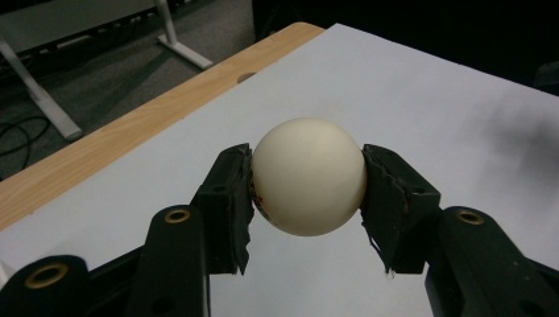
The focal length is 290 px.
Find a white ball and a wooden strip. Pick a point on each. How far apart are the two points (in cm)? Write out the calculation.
White ball: pixel (309, 172), depth: about 8.9 cm
Wooden strip: pixel (52, 176), depth: about 35.7 cm
Gap in the image plane: about 29.5 cm
Depth gap = 35.7 - 8.9 = 26.8 cm
Distance = sqrt(gap in the image plane^2 + depth gap^2) = sqrt(29.5^2 + 26.8^2) = 39.9 cm
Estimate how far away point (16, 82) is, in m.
1.50
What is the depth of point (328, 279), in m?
0.26
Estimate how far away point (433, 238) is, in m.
0.07
